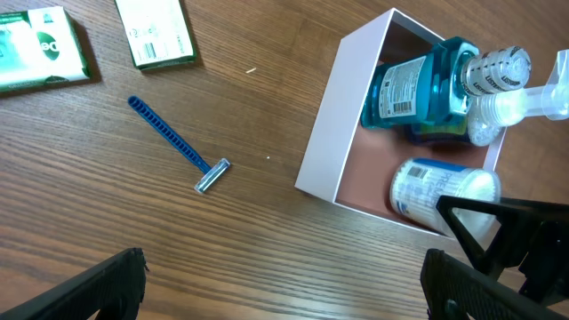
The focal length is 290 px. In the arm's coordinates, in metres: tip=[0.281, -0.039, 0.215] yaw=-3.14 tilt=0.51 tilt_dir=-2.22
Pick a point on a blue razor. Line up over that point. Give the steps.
Blue razor: at (212, 172)
Where the gripper would land: (215, 181)
Offset right in the picture ≈ -0.004 m
Offset up in the picture ≈ 0.009 m
Picture right, in the arm's axes = (cos(yaw), sin(yaw)) = (cos(-3.14), sin(-3.14)) = (-1.000, -0.002)
Picture up, in the arm's axes = (-sin(yaw), cos(yaw)) = (0.002, -1.000)
Move = offset right × picture right + offset up × picture up = -0.004 × (-1.000, -0.002) + 0.009 × (0.002, -1.000) = (0.004, -0.009) m
Goal = tip + move = (0.281, -0.039) + (0.004, -0.009) = (0.285, -0.048) m
Length of the move = √(0.004² + (-0.009)²) = 0.010 m
Lined up to begin with (within 0.02 m)? 0.010 < 0.02, so yes
